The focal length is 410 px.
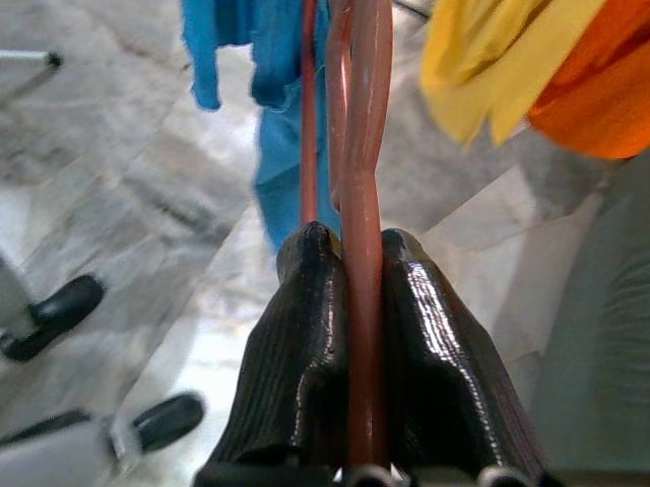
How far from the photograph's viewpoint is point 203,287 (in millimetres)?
776

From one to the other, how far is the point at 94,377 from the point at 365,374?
0.777 meters

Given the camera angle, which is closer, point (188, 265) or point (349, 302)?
point (349, 302)

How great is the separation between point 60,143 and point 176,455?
2.156 feet

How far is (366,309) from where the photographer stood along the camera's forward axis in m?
0.072

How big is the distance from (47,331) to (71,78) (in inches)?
22.21

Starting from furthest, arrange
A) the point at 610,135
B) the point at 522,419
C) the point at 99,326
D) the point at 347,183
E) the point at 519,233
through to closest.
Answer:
1. the point at 519,233
2. the point at 99,326
3. the point at 610,135
4. the point at 347,183
5. the point at 522,419

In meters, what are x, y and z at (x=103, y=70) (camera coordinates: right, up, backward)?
(-0.494, 0.384, -0.920)

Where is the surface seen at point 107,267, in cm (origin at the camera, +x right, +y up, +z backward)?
(-40.4, -4.9, -76.8)

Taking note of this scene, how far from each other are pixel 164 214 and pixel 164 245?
0.065m

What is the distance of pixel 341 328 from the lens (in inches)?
2.44

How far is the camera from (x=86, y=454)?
0.385 m

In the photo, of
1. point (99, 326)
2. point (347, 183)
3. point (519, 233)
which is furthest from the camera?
point (519, 233)

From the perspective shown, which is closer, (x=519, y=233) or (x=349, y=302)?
(x=349, y=302)

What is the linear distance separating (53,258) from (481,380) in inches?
34.64

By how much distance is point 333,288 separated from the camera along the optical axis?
0.067m

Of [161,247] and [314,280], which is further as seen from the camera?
[161,247]

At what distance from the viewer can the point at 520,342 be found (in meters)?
0.840

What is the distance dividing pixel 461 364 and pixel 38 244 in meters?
0.903

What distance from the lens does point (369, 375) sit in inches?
2.66

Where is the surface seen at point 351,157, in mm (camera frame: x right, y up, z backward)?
(6, 18, -87)

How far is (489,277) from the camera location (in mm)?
874

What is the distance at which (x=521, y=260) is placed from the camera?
35.12 inches
